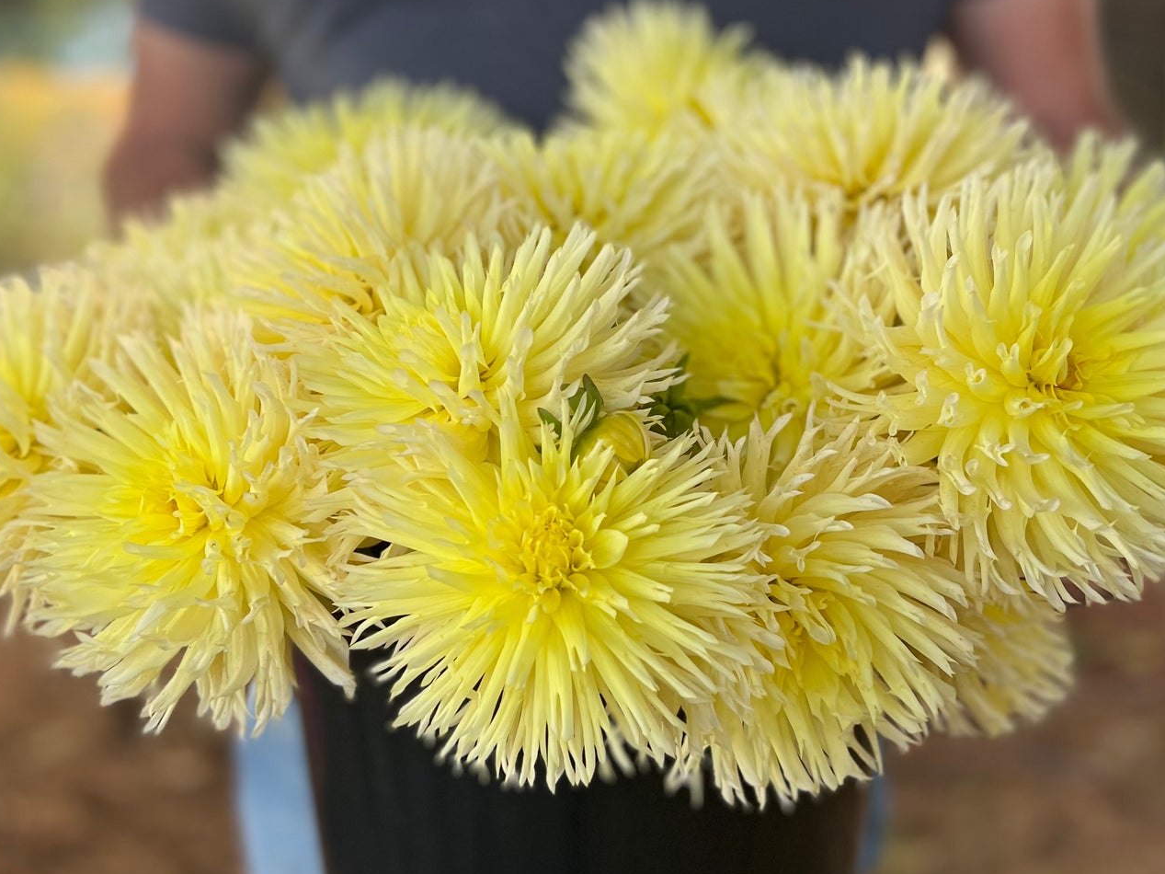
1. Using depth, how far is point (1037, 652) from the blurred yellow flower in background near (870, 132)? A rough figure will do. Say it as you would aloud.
twenty-two centimetres
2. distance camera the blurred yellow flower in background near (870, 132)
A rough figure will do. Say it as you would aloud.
seventy-seven centimetres
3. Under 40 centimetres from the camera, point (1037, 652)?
no
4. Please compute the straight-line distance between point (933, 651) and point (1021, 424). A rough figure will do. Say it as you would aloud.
nine centimetres
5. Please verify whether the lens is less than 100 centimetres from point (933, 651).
yes
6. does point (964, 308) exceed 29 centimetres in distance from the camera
yes
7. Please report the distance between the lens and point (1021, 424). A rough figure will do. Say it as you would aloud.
sixty-six centimetres
